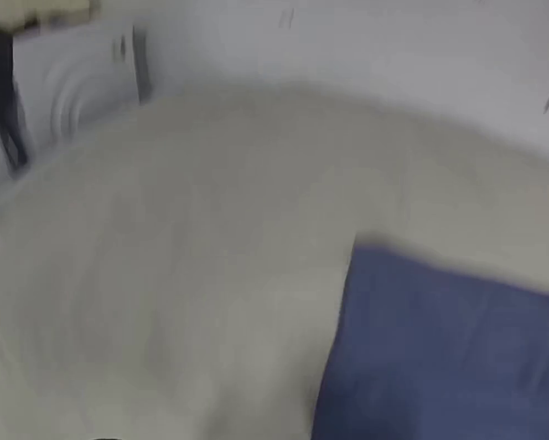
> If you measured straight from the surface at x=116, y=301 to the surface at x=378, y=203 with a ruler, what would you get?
14.6 inches
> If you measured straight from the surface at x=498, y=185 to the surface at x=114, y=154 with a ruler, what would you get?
31.8 inches
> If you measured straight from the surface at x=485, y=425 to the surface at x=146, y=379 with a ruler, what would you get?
11.8 inches
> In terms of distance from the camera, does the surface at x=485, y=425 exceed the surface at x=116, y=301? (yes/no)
no
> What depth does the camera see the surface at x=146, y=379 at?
9.1 inches
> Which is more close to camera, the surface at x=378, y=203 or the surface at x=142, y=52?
the surface at x=378, y=203
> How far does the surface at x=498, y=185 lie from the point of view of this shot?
22.3 inches
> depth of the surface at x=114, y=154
24.2 inches
